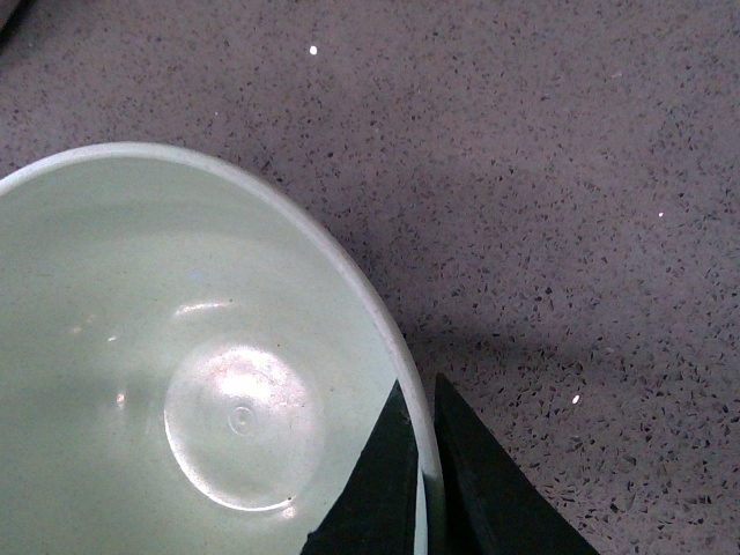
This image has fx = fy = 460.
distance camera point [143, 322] 14.1cm.
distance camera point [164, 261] 12.9cm.
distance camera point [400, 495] 6.5cm.
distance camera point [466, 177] 19.0cm.
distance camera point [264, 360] 14.4cm.
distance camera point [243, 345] 14.5cm.
